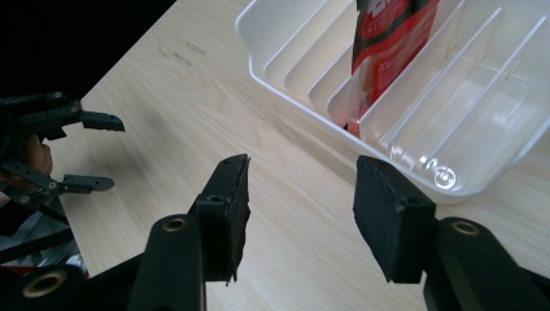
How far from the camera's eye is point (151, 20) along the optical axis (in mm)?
574

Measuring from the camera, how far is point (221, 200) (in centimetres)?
7.2

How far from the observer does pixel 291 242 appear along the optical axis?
0.25m

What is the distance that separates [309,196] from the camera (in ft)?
0.84

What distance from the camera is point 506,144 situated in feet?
0.70

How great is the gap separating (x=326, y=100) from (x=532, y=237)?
6.73 inches

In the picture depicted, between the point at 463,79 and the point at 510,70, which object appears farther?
the point at 463,79

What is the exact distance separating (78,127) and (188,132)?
0.760ft

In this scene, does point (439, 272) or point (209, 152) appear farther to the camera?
point (209, 152)

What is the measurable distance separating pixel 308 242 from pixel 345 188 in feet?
0.19

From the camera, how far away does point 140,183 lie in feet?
1.14

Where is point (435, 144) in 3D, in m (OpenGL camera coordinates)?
(0.132, 0.009, -0.231)

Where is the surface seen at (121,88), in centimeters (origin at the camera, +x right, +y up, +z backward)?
(-24.3, 10.6, -44.5)

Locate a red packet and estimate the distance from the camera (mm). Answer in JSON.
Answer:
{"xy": [391, 39], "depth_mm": 172}

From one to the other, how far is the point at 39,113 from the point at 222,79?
0.640 feet

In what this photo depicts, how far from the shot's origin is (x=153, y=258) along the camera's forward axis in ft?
0.19

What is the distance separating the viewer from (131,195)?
34.4 centimetres

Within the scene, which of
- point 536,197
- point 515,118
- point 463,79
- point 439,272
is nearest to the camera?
point 439,272
